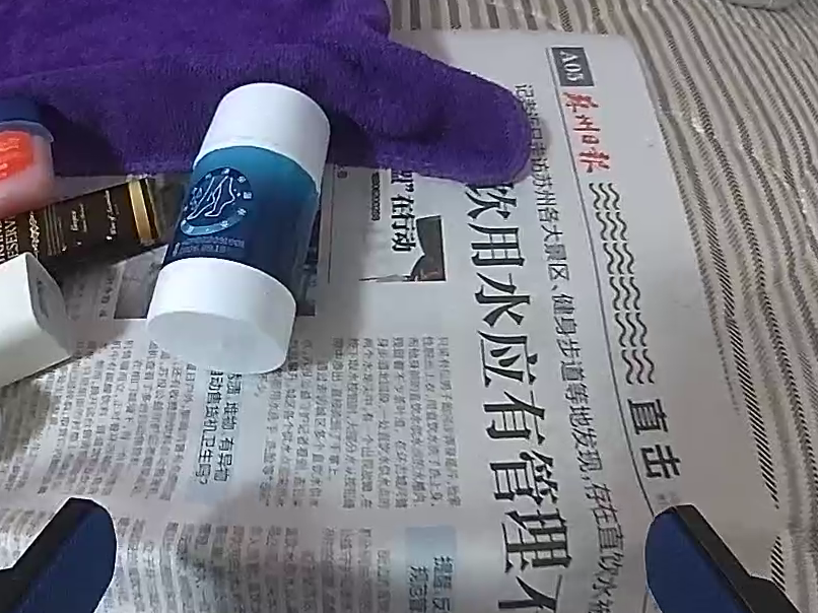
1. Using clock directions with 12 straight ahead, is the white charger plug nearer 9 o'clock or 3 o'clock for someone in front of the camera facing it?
3 o'clock
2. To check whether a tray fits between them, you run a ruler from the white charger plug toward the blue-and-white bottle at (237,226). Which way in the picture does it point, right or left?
right
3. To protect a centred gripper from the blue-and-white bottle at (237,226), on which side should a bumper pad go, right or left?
left
